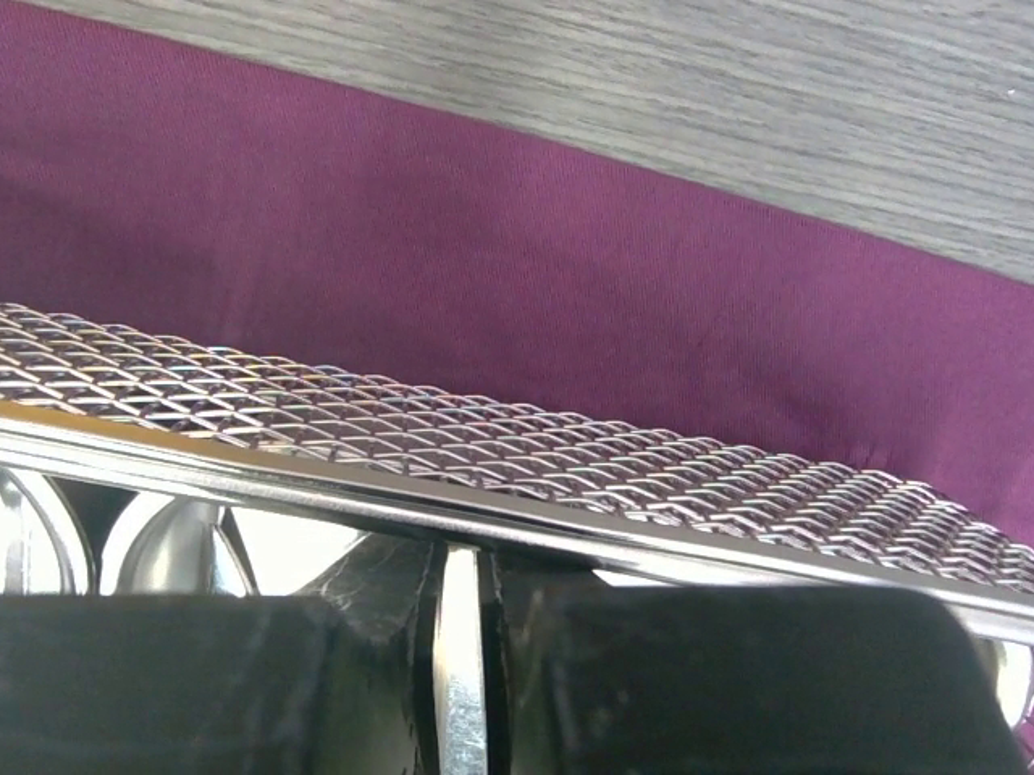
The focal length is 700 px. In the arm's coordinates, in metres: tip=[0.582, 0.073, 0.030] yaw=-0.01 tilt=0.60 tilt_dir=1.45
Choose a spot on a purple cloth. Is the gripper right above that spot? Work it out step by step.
Purple cloth: pixel (63, 165)
Spot straight below the gripper: (459, 464)
Error right in the image ≈ -0.077 m
Error up in the image ≈ 0.064 m
Image right, in the arm's axes = (cos(yaw), sin(yaw)) = (cos(-0.01), sin(-0.01)) = (1.000, -0.010)
Image up, in the arm's axes = (-sin(yaw), cos(yaw)) = (0.010, 1.000)
Move = error right × image right + error up × image up = -0.077 × (1.000, -0.010) + 0.064 × (0.010, 1.000) = (-0.076, 0.065) m
Target = tip + move = (0.582, 0.073) + (-0.076, 0.065) = (0.506, 0.138) m
Distance to move = √((-0.076)² + 0.065²) = 0.100 m
Lined up (within 0.02 m)? 0.100 ≥ 0.02, so no
